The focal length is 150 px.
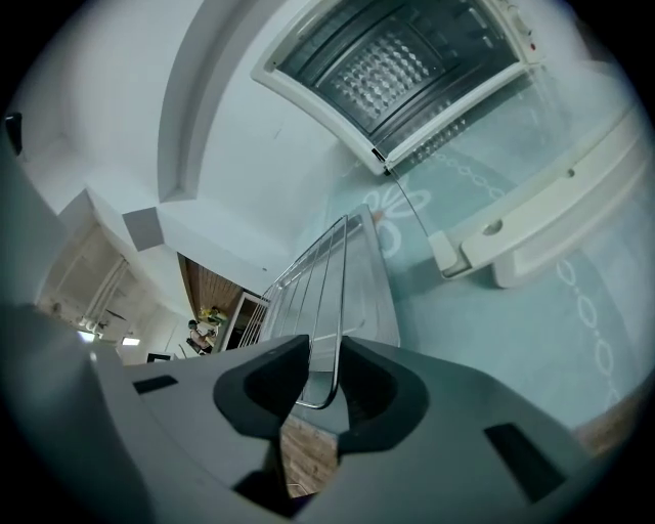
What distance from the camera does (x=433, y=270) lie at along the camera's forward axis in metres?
0.108

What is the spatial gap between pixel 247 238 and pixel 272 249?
16.6cm

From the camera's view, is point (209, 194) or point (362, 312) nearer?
point (362, 312)

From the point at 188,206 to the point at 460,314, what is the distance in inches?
42.19

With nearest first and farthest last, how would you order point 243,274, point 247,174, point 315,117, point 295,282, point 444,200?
point 444,200 < point 315,117 < point 295,282 < point 247,174 < point 243,274

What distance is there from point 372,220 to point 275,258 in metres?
0.821

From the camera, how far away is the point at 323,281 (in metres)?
0.226

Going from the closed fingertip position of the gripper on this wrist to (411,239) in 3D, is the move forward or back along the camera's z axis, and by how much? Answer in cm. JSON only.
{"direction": "forward", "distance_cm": 3.3}

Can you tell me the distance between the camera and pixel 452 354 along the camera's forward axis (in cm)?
7.0

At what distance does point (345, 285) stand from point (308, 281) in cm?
9.9

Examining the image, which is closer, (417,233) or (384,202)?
(417,233)

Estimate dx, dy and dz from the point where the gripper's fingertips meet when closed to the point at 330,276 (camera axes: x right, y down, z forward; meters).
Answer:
(0.011, -0.030, 0.120)

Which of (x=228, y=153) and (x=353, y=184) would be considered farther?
(x=228, y=153)

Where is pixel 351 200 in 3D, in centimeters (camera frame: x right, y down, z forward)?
(5.2, -13.0, 31.3)

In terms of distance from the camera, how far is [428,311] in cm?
9.7

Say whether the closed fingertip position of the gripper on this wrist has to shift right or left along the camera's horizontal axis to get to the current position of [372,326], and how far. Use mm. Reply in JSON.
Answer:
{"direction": "right", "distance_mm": 48}

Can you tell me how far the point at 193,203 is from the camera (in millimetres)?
676

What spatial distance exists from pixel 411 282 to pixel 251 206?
811 mm

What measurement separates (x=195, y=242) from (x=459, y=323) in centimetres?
102.5

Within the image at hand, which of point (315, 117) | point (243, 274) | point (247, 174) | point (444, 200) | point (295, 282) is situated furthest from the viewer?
point (243, 274)

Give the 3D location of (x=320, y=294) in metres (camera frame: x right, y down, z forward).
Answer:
(-0.009, 0.047, 0.216)

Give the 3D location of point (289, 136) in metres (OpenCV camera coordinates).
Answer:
(-0.137, -0.451, 0.463)

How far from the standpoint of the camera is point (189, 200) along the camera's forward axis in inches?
26.10

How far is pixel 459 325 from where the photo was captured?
75mm

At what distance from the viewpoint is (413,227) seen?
0.144 m

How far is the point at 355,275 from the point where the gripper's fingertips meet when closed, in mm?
95

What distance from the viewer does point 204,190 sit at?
652 mm
